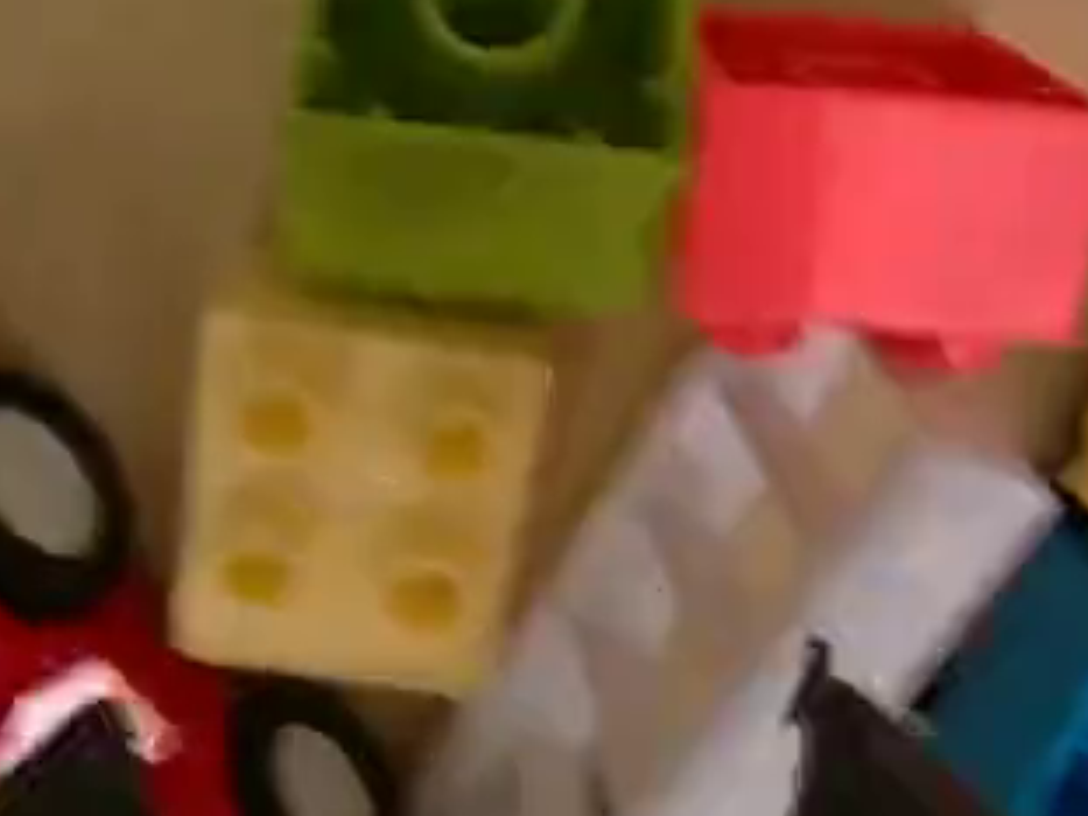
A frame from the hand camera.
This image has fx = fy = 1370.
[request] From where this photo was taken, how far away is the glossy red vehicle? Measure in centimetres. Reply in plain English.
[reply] Seen from the camera, the glossy red vehicle lies at a depth of 13.4 centimeters.
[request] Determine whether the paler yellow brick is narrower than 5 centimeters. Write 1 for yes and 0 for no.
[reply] 1
